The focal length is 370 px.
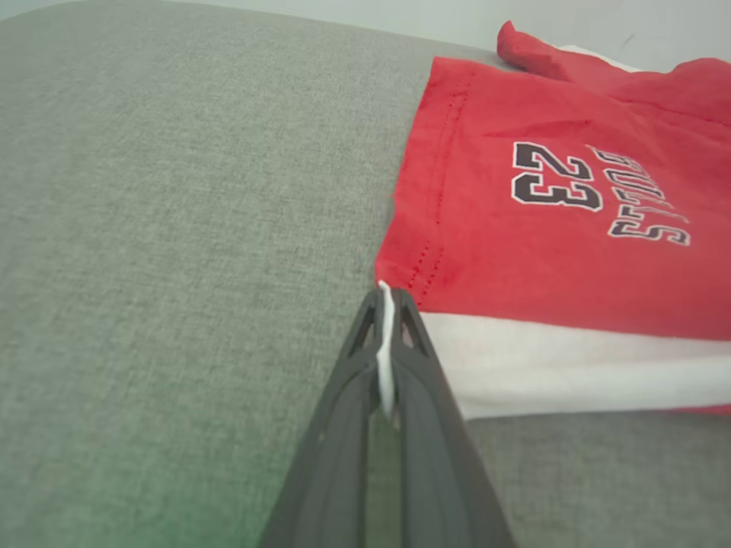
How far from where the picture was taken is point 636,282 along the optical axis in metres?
0.118

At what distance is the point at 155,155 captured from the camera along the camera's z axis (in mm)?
149

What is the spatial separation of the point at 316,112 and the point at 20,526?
17.5cm

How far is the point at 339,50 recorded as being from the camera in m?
0.238

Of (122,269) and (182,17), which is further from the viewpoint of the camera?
(182,17)

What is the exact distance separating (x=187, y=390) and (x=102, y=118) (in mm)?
138

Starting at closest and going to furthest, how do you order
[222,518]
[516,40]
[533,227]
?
[222,518]
[533,227]
[516,40]

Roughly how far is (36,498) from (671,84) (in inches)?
12.23

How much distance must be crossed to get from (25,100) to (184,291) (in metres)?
0.147

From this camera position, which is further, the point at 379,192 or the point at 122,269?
the point at 379,192

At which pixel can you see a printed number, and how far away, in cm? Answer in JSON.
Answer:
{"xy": [556, 186], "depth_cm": 14.7}

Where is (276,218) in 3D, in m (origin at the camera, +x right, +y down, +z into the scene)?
(-0.031, -0.019, 0.132)

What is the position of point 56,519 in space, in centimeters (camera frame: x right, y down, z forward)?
(-6.9, 5.5, 7.8)

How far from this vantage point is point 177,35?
0.232 meters

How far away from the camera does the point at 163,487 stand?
0.272 ft

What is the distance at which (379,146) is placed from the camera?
16.4cm

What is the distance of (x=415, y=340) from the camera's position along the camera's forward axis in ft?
0.299

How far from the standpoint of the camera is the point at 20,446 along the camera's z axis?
86 mm
